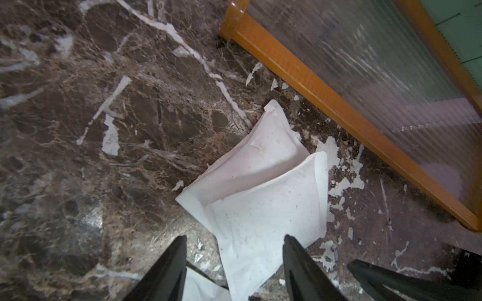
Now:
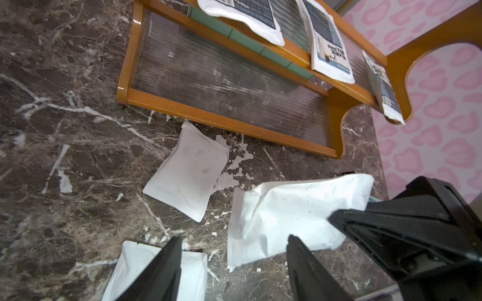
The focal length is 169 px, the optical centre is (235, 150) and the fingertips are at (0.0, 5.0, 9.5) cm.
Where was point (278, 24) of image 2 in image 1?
out of view
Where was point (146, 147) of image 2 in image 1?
[233, 122]
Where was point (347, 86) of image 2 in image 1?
out of view
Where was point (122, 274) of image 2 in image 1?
out of view
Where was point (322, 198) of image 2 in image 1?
out of view
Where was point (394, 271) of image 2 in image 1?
out of view
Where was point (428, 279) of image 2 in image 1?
out of view
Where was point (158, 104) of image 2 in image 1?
[277, 56]
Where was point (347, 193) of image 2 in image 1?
out of view
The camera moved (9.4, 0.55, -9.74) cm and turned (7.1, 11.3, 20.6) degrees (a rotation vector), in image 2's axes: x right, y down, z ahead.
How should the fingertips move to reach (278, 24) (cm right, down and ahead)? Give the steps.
In image 1: out of view, so can't triangulate
Estimated depth ≈ 18.7 cm
Right of the camera ≈ 4.7 cm
Down from the camera ≈ -13.0 cm
Offset = (right, down, depth) - fingertips = (4.7, -13.0, 18.7) - (0.0, 5.0, 9.5) = (4.7, -18.0, 9.2) cm
If I closed now, would that point be between the fingertips? no
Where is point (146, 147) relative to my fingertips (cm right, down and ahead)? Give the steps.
In image 1: (233, 122)
Lens distortion: small
Corrected for the turn = (233, 122) rotated by (-7.1, -11.3, -20.6) degrees = (194, 151)
Disparity in x = 194 - 146 = 48 px
Pixels from centre = 194 - 235 = -41 px
Depth = (focal length · move right - pixels from centre · move ahead) / disparity = (169 · 9.4 - (-41) · (-9.74)) / 48 = (1588.6 - 399.34) / 48 = 1189.26 / 48 = 24.8 cm
Right of the camera ≈ -13.0 cm
Down from the camera ≈ -0.3 cm
Offset = (right, down, depth) - fingertips = (-13.0, -0.3, 24.8) - (0.0, 5.0, 9.5) = (-13.0, -5.3, 15.3) cm
If I closed now, would that point be between the fingertips? no
